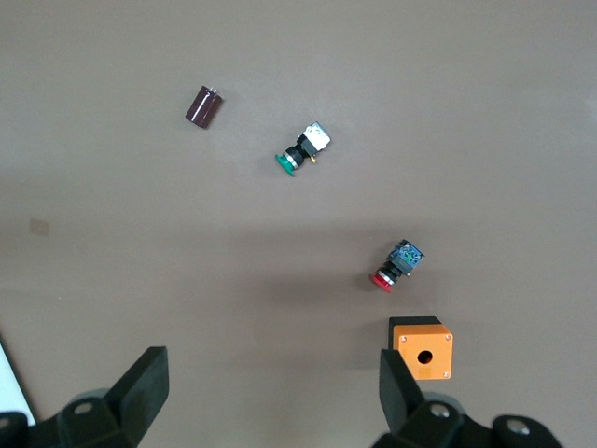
distance camera to the surface at (509, 357) (centimeters) = 58.3
camera range to the surface at (461, 353) (centimeters) = 58.2
larger camera distance the surface at (533, 231) or the surface at (403, 385) = surface at (533, 231)
